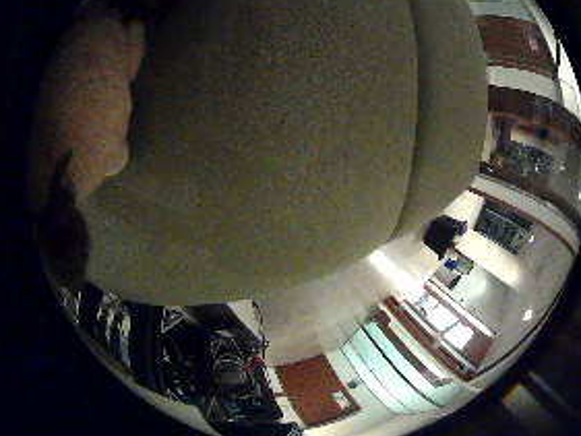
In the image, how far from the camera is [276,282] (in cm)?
16.7

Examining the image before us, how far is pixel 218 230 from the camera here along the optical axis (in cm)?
11.1

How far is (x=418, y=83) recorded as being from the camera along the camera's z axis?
0.265 feet

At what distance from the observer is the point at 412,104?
93 millimetres

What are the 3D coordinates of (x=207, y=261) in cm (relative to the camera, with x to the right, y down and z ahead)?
(-6.9, 4.0, 12.6)

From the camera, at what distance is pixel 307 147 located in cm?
9.3

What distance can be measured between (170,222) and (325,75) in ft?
0.482

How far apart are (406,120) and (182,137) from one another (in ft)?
0.601

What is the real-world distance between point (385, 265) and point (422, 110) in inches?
58.73

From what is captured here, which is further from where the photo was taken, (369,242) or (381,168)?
(369,242)

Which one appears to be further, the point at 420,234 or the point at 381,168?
the point at 420,234

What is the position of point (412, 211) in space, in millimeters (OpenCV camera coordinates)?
(174, 3, 187)

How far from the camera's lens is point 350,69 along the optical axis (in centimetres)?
6.7

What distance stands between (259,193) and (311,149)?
0.046 meters

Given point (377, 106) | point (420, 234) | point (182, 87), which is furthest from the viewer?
point (420, 234)

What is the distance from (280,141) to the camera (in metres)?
0.087

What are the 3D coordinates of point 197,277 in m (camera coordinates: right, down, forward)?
(-0.086, 0.061, 0.136)

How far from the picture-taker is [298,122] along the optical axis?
0.083 meters

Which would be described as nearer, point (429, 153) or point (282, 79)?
point (282, 79)

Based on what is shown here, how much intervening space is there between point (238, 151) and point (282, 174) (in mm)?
32

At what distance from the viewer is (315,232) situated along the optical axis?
0.458 ft

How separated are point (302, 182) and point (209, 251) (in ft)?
0.299

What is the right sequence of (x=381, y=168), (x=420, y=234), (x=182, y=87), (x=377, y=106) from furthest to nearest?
(x=420, y=234) > (x=381, y=168) > (x=377, y=106) > (x=182, y=87)
